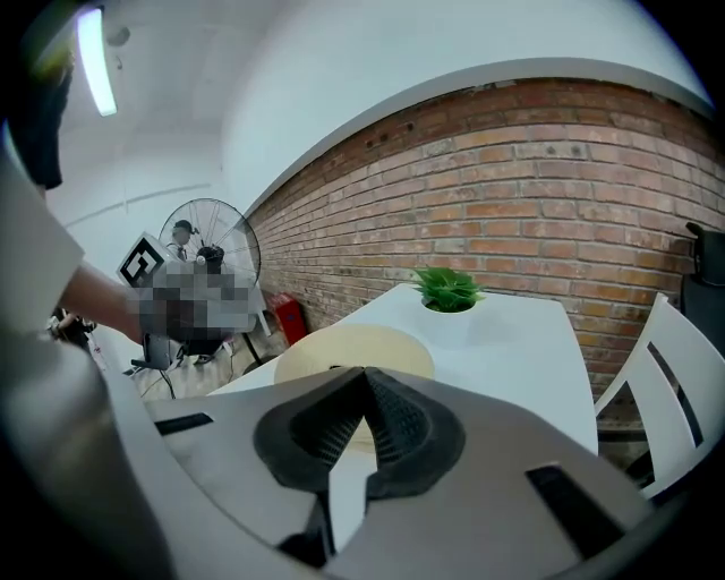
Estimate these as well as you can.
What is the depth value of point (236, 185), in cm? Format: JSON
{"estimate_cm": 156.9}
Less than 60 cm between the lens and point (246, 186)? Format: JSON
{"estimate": false}
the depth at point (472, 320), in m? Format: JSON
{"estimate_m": 0.402}
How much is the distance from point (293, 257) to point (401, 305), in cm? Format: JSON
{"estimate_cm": 111.7}
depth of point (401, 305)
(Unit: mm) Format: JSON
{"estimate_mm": 558}
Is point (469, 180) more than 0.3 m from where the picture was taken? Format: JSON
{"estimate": true}
